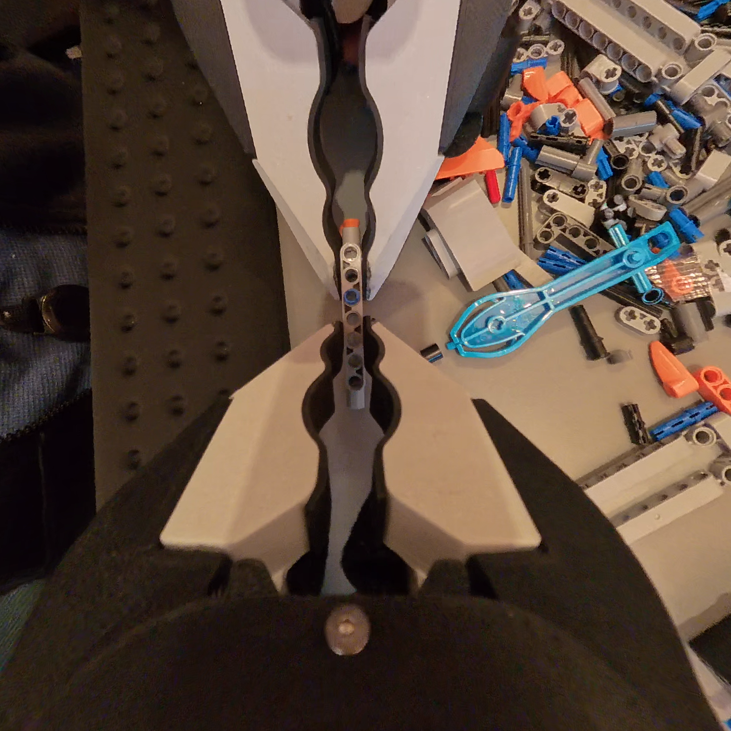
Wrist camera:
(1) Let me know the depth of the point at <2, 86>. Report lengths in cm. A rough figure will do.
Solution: 19 cm
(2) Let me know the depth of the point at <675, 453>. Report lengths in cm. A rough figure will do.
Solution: 15 cm
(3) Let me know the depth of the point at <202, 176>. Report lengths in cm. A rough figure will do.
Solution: 18 cm
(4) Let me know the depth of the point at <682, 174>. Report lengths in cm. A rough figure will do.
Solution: 16 cm
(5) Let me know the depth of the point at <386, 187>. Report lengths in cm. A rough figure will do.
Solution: 13 cm
